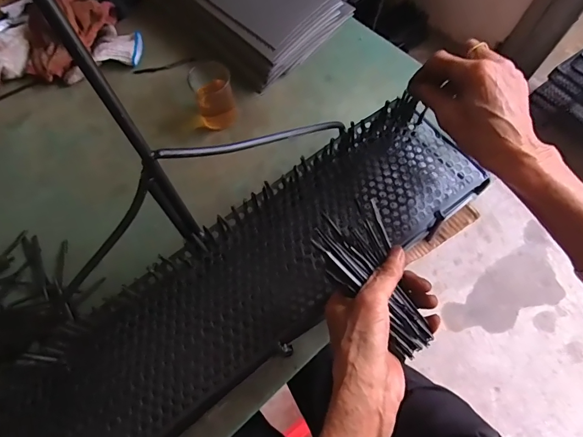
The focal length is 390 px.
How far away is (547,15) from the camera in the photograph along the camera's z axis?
120.5 cm

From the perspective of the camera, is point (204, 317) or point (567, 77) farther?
point (567, 77)

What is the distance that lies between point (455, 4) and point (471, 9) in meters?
0.055

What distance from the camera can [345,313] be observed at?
1.087 feet

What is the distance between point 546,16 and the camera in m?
1.208

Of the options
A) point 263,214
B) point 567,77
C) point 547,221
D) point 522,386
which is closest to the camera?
point 547,221

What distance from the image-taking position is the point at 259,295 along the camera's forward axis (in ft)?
1.318

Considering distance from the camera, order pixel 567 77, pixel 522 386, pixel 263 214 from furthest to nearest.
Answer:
pixel 567 77 → pixel 522 386 → pixel 263 214

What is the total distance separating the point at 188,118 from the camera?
598 mm

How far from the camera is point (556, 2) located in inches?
46.19

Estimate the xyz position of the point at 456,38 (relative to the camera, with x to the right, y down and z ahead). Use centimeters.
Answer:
(57.6, -63.3, 143.7)

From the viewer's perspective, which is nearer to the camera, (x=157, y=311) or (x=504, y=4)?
(x=157, y=311)

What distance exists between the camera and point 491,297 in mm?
1130

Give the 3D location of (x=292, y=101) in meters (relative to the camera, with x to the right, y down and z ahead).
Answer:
(-0.001, -0.181, 0.609)

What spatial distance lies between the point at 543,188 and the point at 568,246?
2.46 inches

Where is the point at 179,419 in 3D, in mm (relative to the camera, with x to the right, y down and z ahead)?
(-107, 192, 367)

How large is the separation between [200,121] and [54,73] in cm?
24.3

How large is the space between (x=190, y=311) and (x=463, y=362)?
2.878ft

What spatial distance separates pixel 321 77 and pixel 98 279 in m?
0.440

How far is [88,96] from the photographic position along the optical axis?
0.597 m

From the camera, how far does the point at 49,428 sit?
362mm

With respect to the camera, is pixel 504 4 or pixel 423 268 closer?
pixel 423 268

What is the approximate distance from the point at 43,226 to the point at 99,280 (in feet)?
0.436
